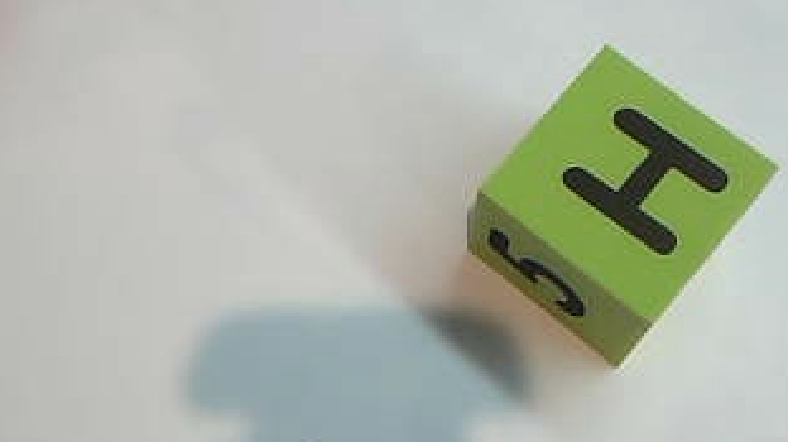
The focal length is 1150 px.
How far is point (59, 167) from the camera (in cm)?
33.9
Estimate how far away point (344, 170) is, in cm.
33.3
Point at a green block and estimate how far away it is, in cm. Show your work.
Position in the image: (622, 185)
Edges: (534, 298), (688, 104)
Size in the image = √((688 - 534)² + (298 - 104)²) = 248 px
Real size ≈ 6.3 cm
Distance = focal length × real size / size in the image = 1150 × 6.3 / 248 = 29.2 cm
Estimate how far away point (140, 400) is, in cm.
31.6
